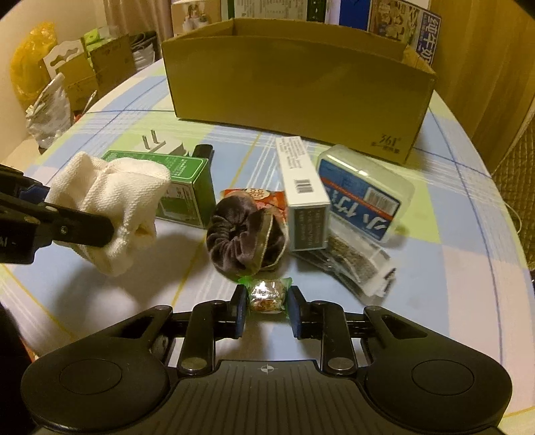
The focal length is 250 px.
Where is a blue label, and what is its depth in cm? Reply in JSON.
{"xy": [357, 201], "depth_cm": 19.9}
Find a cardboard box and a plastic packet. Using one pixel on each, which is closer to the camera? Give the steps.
Cardboard box: pixel (357, 89), depth ≈ 22.8 cm
Plastic packet: pixel (266, 295), depth ≈ 13.6 cm
Compare the depths: 13.6 < 22.8
Answer: plastic packet
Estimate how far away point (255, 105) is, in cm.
29.0
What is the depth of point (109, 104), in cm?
41.2
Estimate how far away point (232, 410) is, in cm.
4.2
